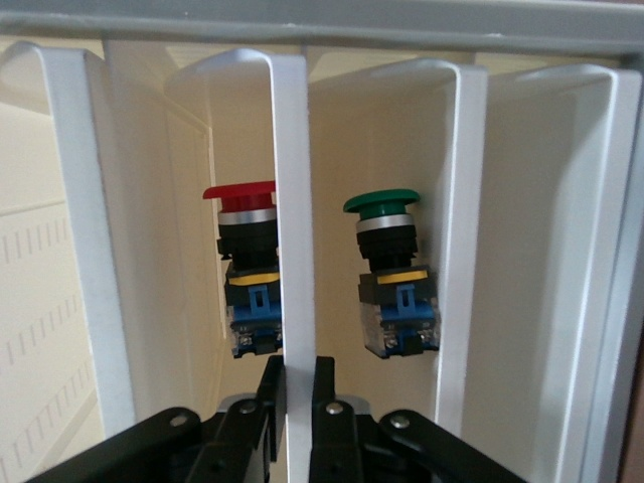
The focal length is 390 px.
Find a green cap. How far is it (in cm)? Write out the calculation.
Location: (387, 201)
Edge pixels: (343, 209), (419, 198)
Size in the image = √((419 - 343)² + (209 - 198)²) = 77 px
Actual size ≈ 3.6 cm
Distance = focal length × actual size / size in the image = 390 × 3.6 / 77 = 18.2 cm
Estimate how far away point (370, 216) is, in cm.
18.7
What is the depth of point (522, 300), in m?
0.21
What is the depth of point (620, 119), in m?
0.15
